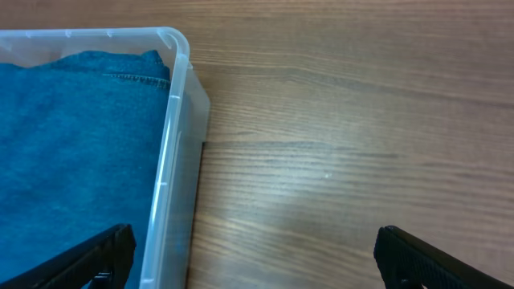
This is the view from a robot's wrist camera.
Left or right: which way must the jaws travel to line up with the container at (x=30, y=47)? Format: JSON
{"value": "left"}
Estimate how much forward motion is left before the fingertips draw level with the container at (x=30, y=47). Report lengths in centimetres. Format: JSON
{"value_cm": 24.8}
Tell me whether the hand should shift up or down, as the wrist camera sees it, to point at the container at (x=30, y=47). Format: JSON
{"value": "up"}
